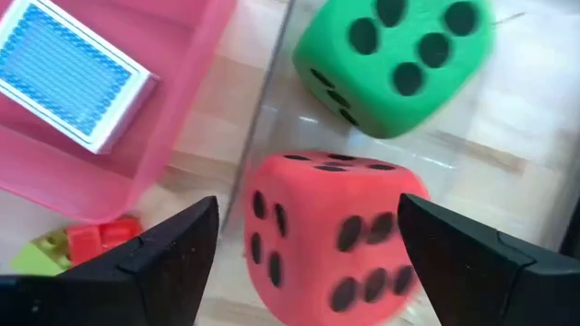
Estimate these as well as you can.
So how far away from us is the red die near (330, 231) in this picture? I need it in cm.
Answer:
I'd say 13.5 cm.
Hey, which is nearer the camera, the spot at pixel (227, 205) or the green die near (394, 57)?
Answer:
That would be the green die near (394, 57).
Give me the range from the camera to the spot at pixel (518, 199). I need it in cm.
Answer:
About 24.7 cm from the camera.
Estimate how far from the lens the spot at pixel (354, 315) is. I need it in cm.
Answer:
Close to 14.9 cm.
